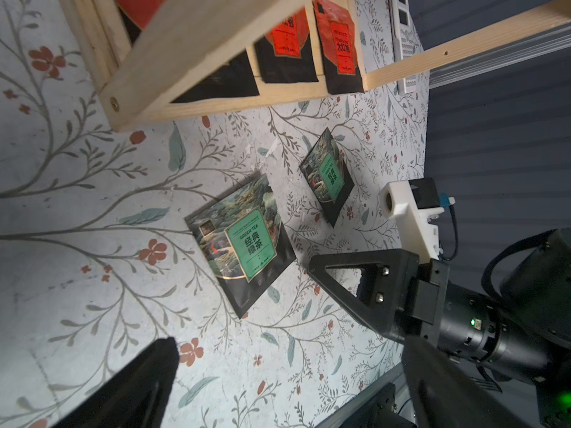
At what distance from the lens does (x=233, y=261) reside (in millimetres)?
194

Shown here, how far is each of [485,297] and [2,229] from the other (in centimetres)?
32.1

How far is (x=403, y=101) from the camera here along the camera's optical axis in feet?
1.66

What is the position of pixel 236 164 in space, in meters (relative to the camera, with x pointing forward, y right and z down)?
(0.200, -0.041, -0.039)

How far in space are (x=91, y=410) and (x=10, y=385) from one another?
0.09 m

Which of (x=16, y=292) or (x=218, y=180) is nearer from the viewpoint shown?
(x=16, y=292)

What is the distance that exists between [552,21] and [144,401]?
0.38m

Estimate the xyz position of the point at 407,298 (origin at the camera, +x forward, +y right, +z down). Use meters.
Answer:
(0.187, 0.096, 0.062)

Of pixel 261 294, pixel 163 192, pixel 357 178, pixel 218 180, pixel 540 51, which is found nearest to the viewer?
pixel 163 192

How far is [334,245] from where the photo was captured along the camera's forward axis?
0.31 meters

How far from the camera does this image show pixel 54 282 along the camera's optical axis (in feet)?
0.39

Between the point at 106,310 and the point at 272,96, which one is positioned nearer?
the point at 106,310

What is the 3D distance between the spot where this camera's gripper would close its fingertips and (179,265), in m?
0.10

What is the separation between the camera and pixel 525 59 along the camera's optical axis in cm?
57.8

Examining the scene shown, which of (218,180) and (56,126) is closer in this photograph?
(56,126)

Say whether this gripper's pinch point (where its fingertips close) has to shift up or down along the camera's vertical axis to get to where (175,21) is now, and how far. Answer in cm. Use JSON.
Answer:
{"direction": "up", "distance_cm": 10.2}

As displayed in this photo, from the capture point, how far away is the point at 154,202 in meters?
0.15

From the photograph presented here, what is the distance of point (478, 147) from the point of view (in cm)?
61.2

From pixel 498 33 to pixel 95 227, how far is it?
1.205 feet

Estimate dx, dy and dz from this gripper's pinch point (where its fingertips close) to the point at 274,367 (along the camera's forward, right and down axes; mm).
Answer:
(139, -11, 90)

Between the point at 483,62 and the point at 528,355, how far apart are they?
28.84 inches

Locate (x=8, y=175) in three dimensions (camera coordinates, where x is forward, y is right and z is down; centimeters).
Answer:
(10.9, -12.5, -1.6)

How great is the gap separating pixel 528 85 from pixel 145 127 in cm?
82.5

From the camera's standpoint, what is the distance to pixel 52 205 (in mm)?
119

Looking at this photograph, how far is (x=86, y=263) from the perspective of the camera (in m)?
0.13

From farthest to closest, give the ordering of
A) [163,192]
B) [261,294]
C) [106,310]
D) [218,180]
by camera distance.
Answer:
[261,294] > [218,180] > [163,192] > [106,310]

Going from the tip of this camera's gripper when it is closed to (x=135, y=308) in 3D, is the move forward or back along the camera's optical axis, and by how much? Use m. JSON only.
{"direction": "forward", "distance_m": 0.051}
